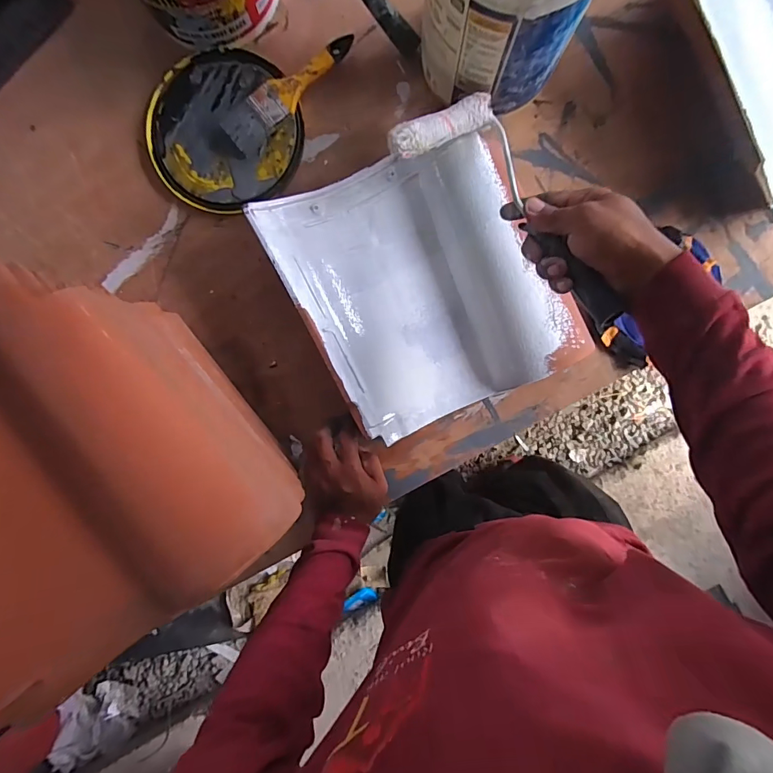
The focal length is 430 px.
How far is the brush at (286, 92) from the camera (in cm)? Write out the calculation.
Edge pixels: (346, 35), (237, 158)
Physical size parallel to the image plane ≈ 20.4 cm
Size in the image = sqrt((346 - 237)^2 + (158 - 35)^2) = 164 px
Distance = focal length * physical size / size in the image = 430 * 20.4 / 164 = 53.5 cm
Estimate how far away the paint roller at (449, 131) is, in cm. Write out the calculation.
Edge pixels: (399, 123), (624, 312)
Physical size parallel to the image plane ≈ 28.6 cm
Size in the image = sqrt((624 - 399)^2 + (312 - 123)^2) = 294 px
Distance = focal length * physical size / size in the image = 430 * 28.6 / 294 = 41.8 cm
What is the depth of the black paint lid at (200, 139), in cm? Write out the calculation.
Edge pixels: (226, 49), (225, 214)
Physical size parallel to the image plane ≈ 20.9 cm
Size in the image = sqrt((226 - 225)^2 + (214 - 49)^2) = 165 px
Distance = focal length * physical size / size in the image = 430 * 20.9 / 165 = 54.5 cm
